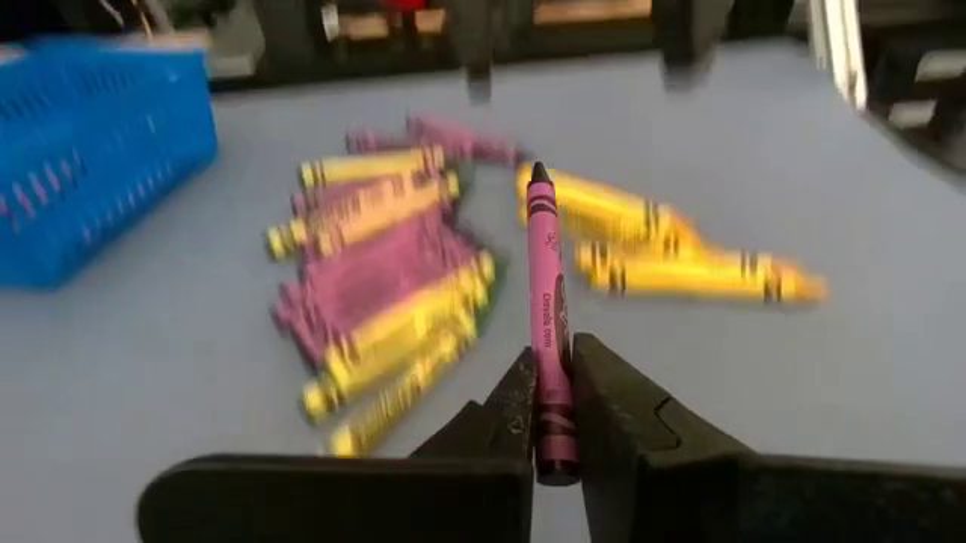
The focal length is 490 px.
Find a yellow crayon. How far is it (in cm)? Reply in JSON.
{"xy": [323, 172], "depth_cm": 26.4}
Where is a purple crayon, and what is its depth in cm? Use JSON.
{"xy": [559, 465], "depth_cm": 8.2}
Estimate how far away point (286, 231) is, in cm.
23.0
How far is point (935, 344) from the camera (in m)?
0.177
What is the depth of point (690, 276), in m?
0.197
